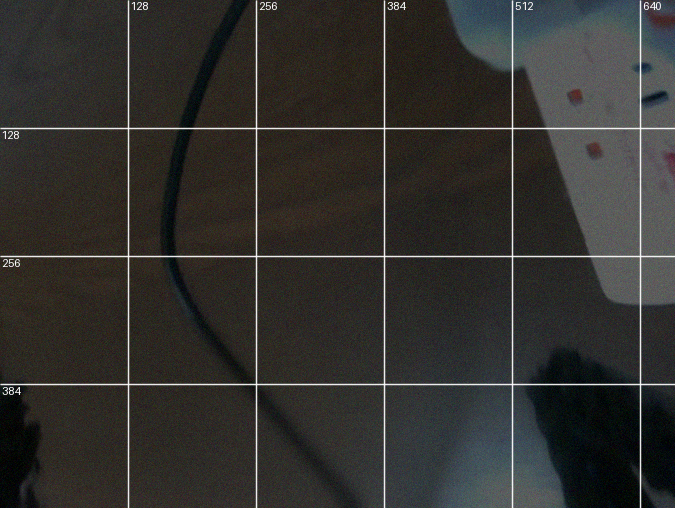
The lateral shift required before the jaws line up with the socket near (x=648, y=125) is 13.9 cm right.
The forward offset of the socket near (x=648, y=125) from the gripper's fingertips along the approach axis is 11.2 cm.
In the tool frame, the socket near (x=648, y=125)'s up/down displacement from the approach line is 2.5 cm up.
